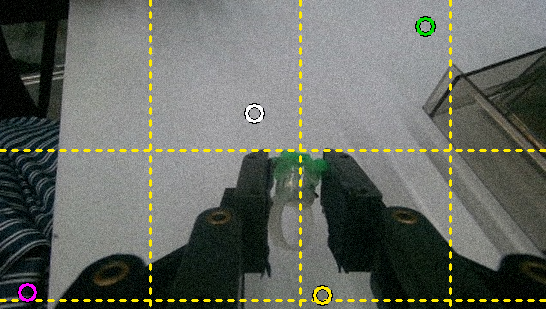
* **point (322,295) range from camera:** 12.7cm.
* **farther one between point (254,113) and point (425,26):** Point (425,26).
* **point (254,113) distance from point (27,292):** 15.1cm.
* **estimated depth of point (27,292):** 13.8cm.
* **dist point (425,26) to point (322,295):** 23.4cm.
